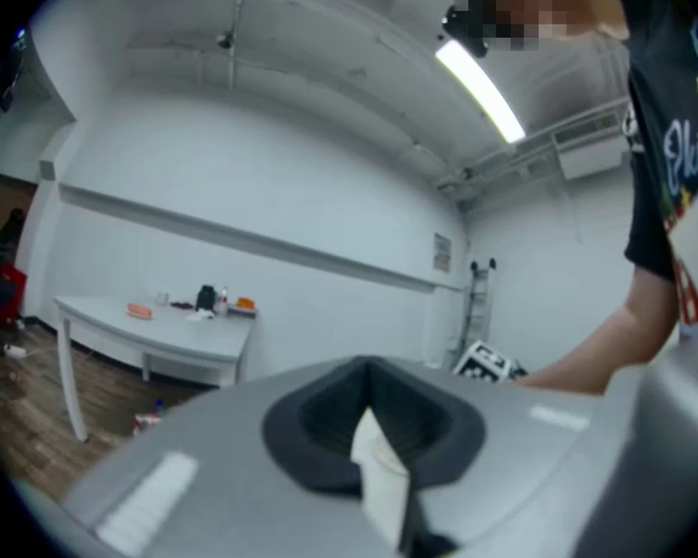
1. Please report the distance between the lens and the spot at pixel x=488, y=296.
2222 mm
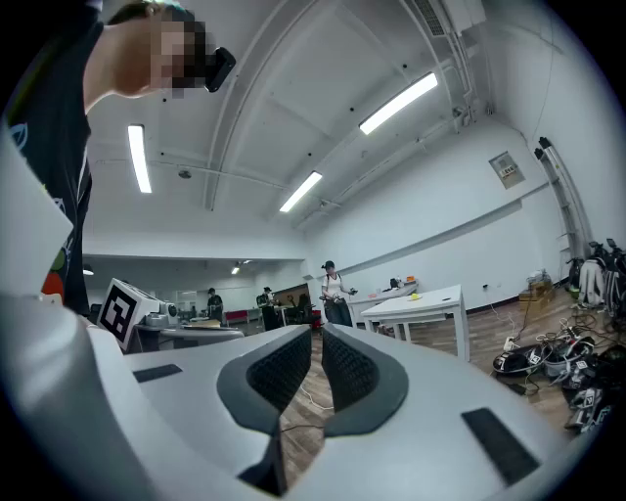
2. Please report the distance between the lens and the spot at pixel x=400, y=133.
2018 mm
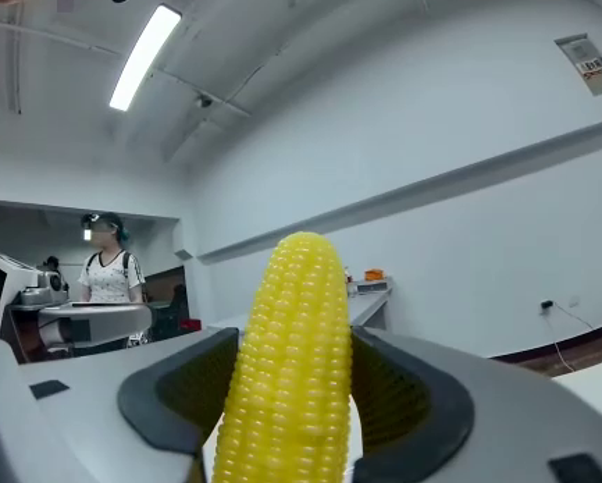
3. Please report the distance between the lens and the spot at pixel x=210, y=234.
2809 mm
